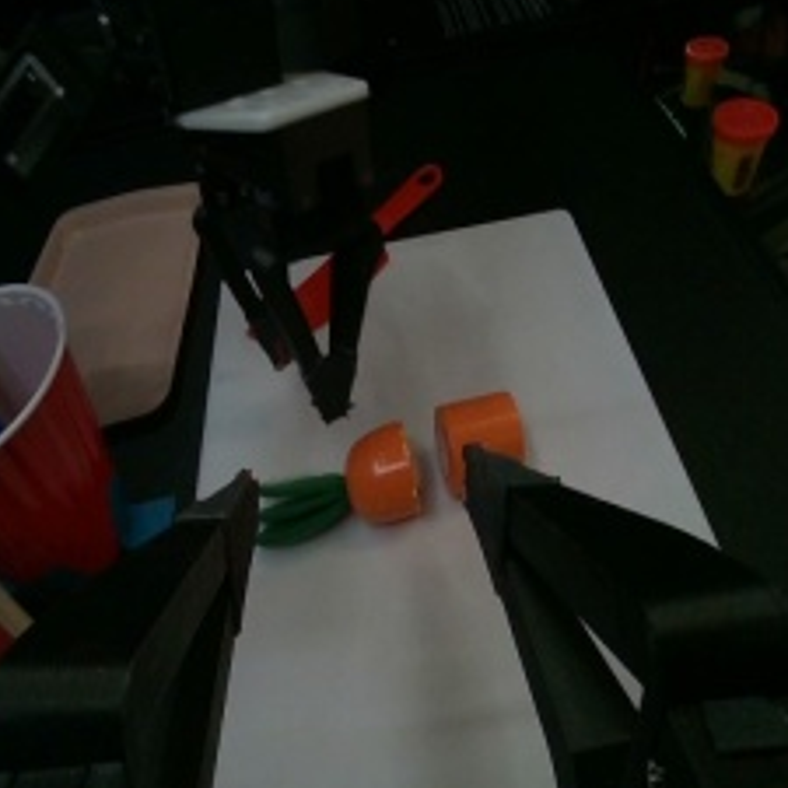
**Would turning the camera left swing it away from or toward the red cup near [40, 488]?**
toward

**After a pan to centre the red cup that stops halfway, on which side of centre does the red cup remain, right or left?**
left

